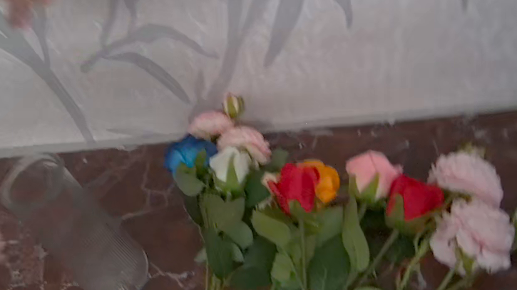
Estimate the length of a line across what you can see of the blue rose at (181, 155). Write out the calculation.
Physical size: about 6.9 cm
Endpoints: (165, 164), (210, 141)
Size in the image = sqrt((210 - 165)^2 + (164 - 141)^2) = 51 px
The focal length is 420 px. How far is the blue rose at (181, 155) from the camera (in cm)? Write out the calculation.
Distance = focal length * physical size / size in the image = 420 * 6.9 / 51 = 56.8 cm
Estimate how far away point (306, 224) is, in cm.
49.2
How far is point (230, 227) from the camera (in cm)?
51.1
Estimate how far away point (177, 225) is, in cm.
58.5
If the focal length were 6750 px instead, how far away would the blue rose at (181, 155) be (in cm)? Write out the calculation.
Distance = focal length * physical size / size in the image = 6750 * 6.9 / 51 = 913.2 cm
